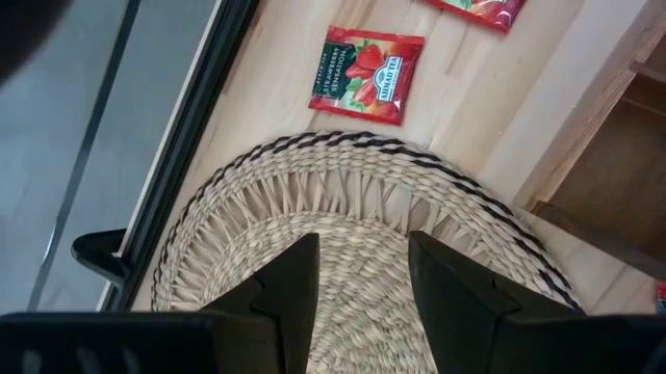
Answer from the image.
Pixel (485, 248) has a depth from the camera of 0.221 m.
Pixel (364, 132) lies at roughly 0.250 m from the camera.
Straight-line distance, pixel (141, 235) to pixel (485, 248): 0.309 m.
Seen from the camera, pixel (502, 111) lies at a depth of 0.220 m.
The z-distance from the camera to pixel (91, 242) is 0.342 m.
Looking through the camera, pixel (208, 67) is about 0.286 m away.
